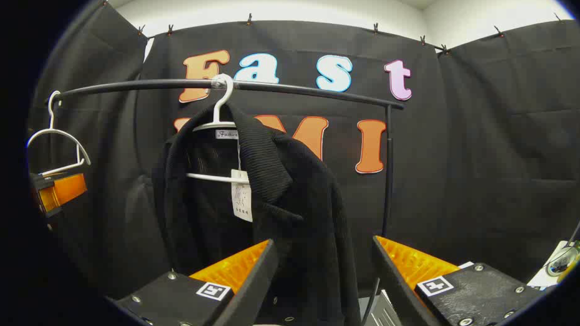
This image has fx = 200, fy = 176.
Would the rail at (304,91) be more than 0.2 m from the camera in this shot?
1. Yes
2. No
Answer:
1
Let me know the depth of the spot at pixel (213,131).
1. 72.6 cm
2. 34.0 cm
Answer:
2
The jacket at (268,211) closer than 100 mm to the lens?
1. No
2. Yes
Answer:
1
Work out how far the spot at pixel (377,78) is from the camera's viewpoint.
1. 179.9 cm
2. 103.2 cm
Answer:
2
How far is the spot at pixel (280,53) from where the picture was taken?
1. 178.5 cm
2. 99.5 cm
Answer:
2
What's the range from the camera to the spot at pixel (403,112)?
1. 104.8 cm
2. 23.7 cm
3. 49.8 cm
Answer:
1
